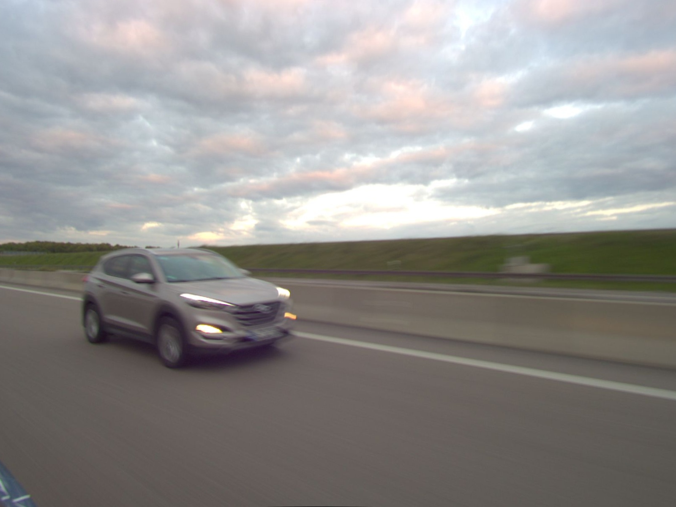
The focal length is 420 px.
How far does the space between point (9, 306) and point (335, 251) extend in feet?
97.1

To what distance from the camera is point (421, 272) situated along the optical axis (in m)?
32.3

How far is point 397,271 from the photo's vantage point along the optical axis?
94.7ft

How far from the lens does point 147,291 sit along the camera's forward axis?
829cm

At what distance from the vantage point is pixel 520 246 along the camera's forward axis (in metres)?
30.5

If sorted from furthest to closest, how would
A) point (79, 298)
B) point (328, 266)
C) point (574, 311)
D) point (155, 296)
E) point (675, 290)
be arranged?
point (328, 266) > point (675, 290) > point (155, 296) > point (79, 298) > point (574, 311)

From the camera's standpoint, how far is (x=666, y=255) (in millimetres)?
24105

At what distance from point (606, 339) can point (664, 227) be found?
2579 centimetres

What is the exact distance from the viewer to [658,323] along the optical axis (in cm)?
570

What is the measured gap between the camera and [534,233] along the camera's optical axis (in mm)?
31058

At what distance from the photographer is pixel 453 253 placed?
108ft

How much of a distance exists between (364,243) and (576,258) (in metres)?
22.9

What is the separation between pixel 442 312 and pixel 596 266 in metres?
22.4

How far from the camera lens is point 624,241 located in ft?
86.3

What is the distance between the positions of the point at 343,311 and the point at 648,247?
2431 centimetres

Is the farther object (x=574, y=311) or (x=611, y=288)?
(x=611, y=288)

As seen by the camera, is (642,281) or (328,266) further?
(328,266)

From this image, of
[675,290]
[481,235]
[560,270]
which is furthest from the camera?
[481,235]

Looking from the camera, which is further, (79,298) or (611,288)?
(611,288)

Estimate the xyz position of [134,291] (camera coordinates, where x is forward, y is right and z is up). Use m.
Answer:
(8.24, -4.04, -0.74)

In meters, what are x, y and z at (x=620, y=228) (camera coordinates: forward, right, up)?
(27.94, 18.18, 1.56)

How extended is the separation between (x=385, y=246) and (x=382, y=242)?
127 centimetres

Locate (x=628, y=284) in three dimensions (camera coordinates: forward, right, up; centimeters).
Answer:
(2338, 1561, -165)
